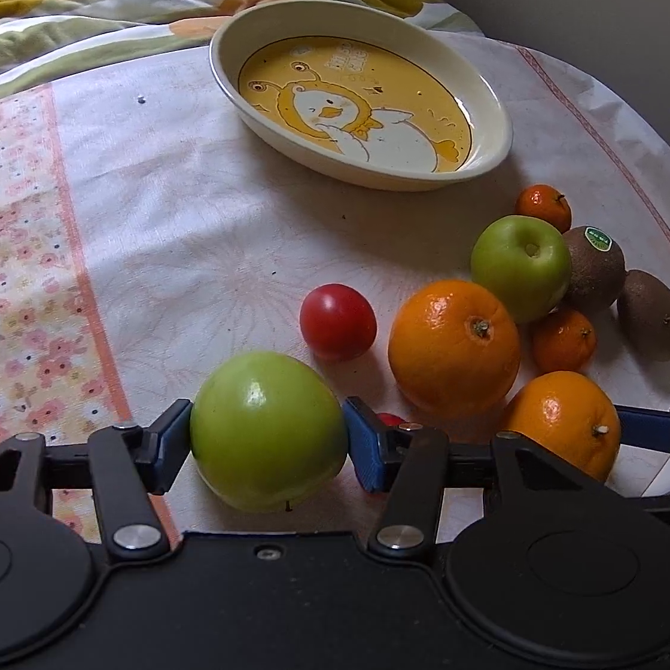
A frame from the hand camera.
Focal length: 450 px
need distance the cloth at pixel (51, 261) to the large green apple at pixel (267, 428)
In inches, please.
5.5 in.

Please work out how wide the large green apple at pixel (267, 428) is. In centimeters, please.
4.7 cm.

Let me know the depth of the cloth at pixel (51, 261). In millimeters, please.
196 mm.

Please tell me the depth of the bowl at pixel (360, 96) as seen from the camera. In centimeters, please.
27.1 cm.

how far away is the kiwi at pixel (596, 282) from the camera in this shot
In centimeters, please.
19.3 cm.

